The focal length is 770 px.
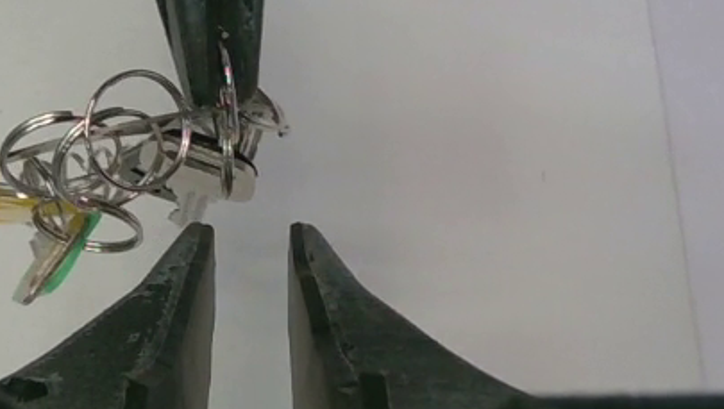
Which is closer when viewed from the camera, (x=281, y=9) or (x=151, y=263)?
(x=151, y=263)

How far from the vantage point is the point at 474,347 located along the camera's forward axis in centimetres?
53.0

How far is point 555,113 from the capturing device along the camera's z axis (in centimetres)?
62.6

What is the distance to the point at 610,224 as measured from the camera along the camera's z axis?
2.115 feet

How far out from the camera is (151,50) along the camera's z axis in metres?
0.410

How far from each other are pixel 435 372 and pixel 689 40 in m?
0.706

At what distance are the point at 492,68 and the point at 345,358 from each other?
0.525m

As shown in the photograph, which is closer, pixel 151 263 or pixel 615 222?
pixel 151 263

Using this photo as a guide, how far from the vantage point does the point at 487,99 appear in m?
0.579

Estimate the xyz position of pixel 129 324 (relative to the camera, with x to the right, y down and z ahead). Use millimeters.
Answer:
(-29, 15, 93)

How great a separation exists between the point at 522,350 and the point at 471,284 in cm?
6.4

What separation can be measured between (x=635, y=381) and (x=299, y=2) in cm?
39.0

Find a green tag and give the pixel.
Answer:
(67, 263)

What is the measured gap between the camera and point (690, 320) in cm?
69.1

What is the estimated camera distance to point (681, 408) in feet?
0.121

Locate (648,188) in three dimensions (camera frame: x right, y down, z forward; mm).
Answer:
(238, -15, 686)

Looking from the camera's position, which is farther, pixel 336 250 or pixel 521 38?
pixel 521 38

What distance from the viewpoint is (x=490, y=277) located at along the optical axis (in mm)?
551
